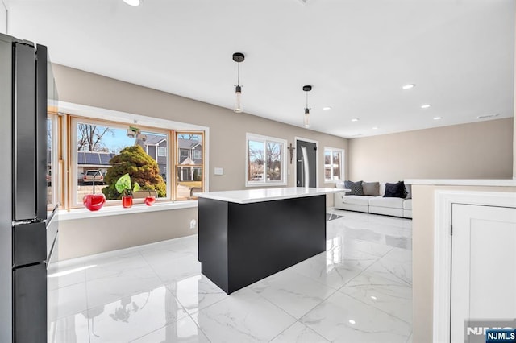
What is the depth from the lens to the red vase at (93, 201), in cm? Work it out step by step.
Edges: (83, 201), (105, 201)
Real size across the view: about 28.9 cm
Apparent size = 105 - 83 = 22 px
Focal length: about 210 px
Depth = focal length * real size / apparent size = 210 * 28.9 / 22 = 275.9 cm
